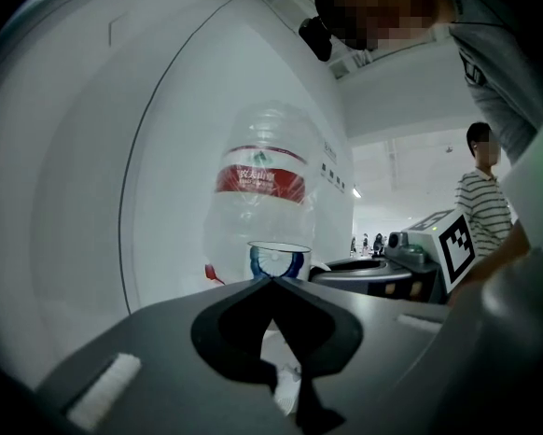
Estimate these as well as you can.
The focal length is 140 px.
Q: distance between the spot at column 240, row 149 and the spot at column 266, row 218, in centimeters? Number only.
15.2
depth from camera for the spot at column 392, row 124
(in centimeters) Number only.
102.2
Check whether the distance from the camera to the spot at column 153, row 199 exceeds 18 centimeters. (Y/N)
Y
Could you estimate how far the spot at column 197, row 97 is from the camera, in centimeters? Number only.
31.6
